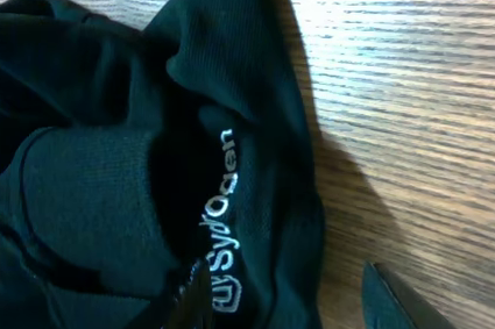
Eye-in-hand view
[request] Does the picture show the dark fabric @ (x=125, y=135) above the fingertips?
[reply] Yes.
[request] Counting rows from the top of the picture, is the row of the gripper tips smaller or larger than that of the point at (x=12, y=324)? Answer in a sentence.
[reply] The row number is smaller for the gripper tips.
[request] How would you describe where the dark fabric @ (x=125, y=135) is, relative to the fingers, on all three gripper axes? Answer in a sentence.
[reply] You'd move 4.7 cm to the left, 2.9 cm up and 2.3 cm forward.
